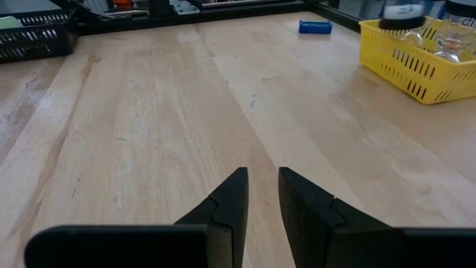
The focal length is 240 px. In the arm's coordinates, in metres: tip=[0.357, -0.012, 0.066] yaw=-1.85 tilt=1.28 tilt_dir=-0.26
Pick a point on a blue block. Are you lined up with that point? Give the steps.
Blue block: at (316, 27)
Spot straight below the gripper: (263, 254)
Error right in the image ≈ 0.135 m
Error up in the image ≈ 0.421 m
Image right, in the arm's axes = (cos(yaw), sin(yaw)) = (cos(-1.85), sin(-1.85)) = (-0.276, -0.961)
Image up, in the arm's axes = (-sin(yaw), cos(yaw)) = (0.961, -0.276)
Move = error right × image right + error up × image up = 0.135 × (-0.276, -0.961) + 0.421 × (0.961, -0.276) = (0.367, -0.246) m
Target = tip + move = (0.357, -0.012) + (0.367, -0.246) = (0.724, -0.258) m
Distance to move = √(0.367² + (-0.246)²) = 0.442 m
Lined up (within 0.02 m)? 0.442 ≥ 0.02, so no
